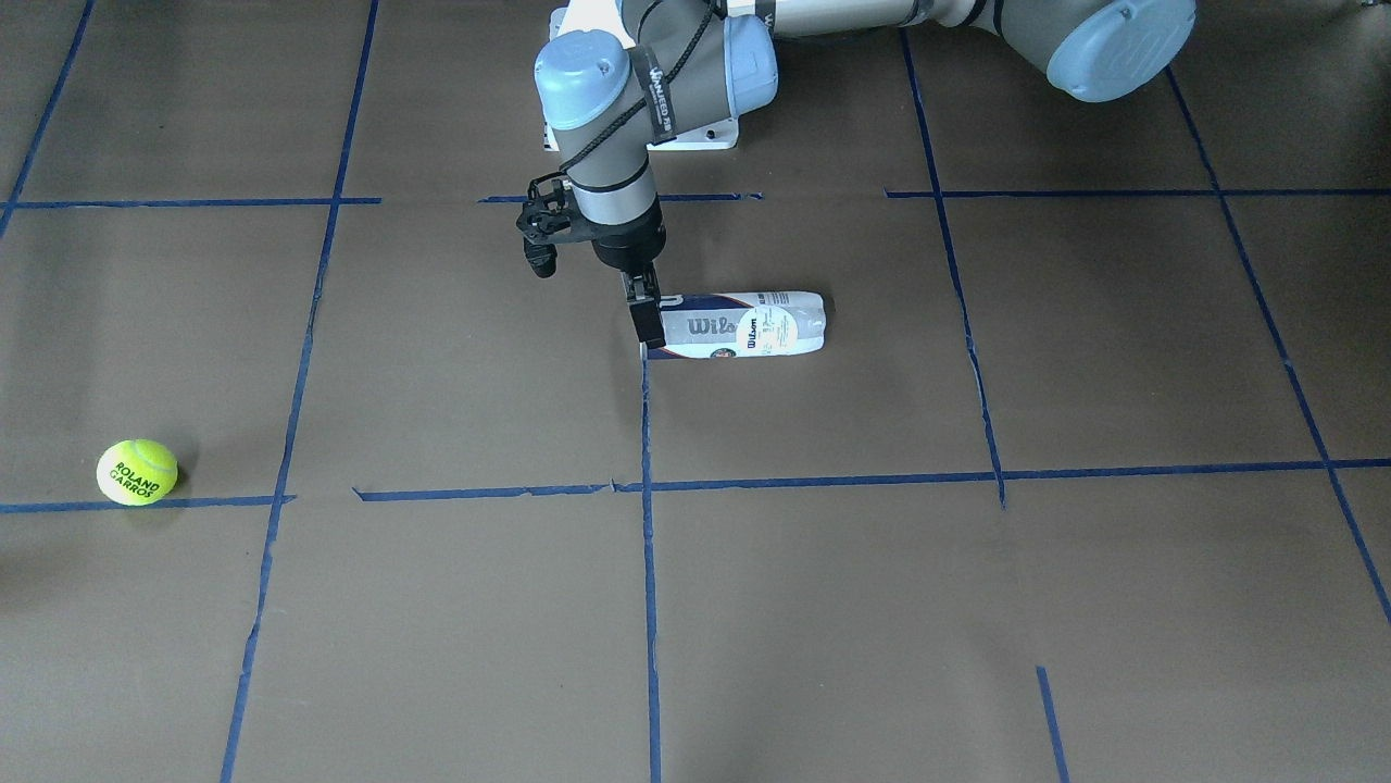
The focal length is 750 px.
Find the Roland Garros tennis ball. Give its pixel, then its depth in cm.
(139, 472), 75.9 cm
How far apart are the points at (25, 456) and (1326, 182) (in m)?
1.684
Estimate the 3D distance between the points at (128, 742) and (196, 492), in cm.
24.5
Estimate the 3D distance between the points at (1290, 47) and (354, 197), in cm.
142.7
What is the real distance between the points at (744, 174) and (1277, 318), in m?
0.713
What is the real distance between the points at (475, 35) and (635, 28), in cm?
52.2
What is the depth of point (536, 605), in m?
0.777
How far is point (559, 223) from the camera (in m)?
0.709
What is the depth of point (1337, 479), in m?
0.879
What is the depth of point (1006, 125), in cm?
107.2
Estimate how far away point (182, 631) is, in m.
0.752
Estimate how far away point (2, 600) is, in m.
0.752
